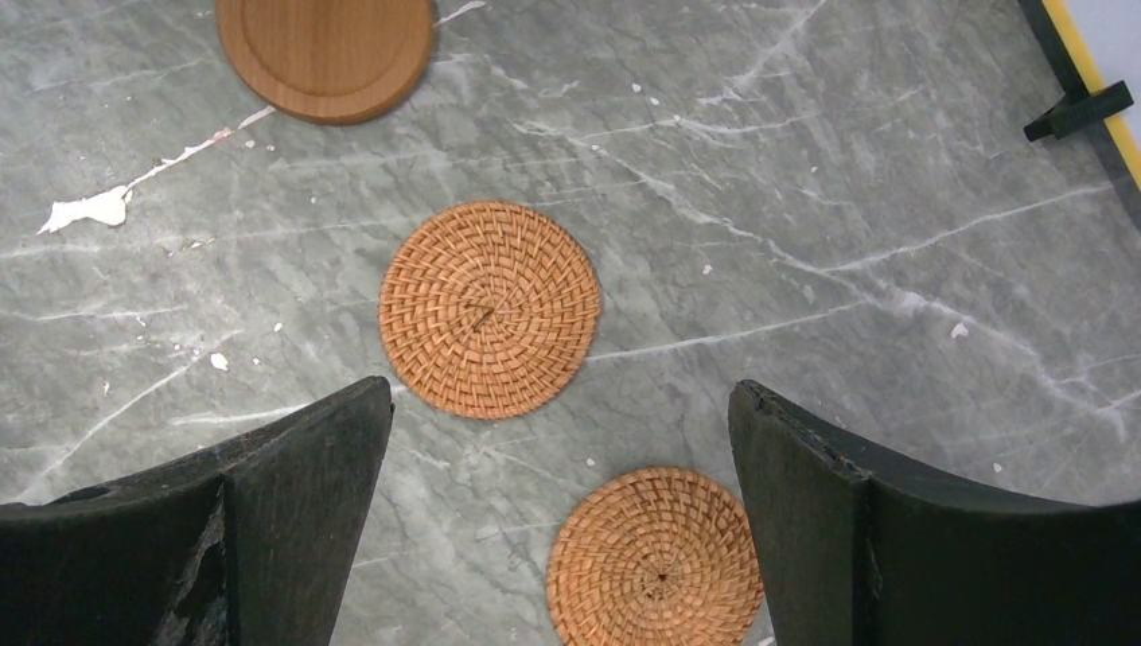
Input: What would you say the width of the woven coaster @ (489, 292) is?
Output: 10 cm
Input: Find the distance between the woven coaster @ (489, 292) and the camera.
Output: 26 cm
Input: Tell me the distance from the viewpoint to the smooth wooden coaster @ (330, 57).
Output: 25 cm
